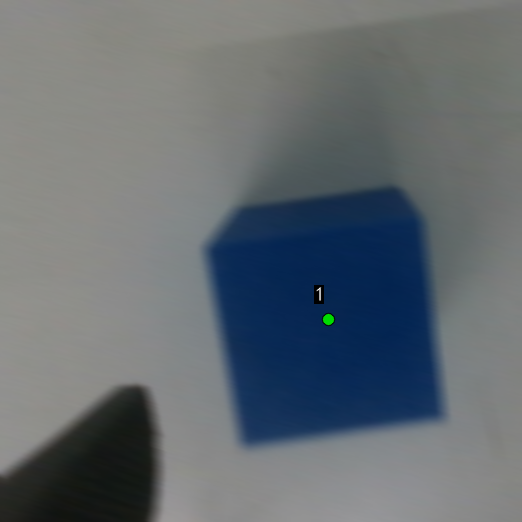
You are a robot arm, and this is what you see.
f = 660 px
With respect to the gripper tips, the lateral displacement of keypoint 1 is 0.7 centimeters left.
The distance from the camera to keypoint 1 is 14.5 centimeters.
